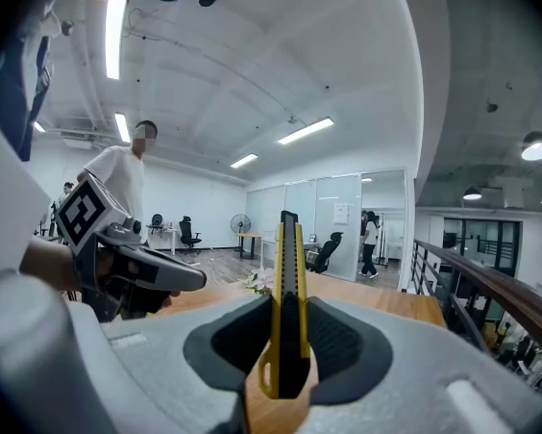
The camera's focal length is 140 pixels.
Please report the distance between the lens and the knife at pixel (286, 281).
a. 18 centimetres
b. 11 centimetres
b

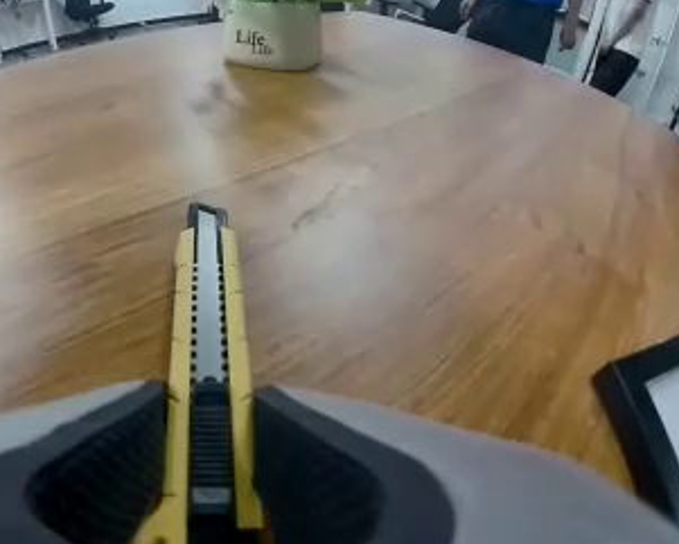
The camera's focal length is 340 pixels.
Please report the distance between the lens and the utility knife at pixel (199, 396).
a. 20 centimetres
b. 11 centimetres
b

